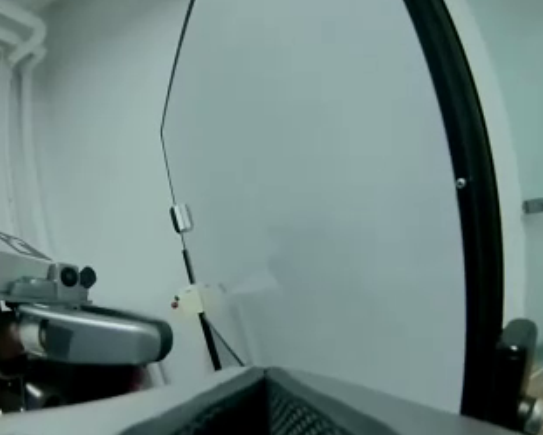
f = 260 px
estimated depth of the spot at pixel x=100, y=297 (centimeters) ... 155.3
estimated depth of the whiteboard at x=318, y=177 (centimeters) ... 25.5
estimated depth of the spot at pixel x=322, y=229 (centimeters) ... 26.7
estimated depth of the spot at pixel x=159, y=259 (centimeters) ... 149.2
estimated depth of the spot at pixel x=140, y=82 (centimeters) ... 144.6
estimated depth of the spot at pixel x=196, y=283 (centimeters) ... 120.7
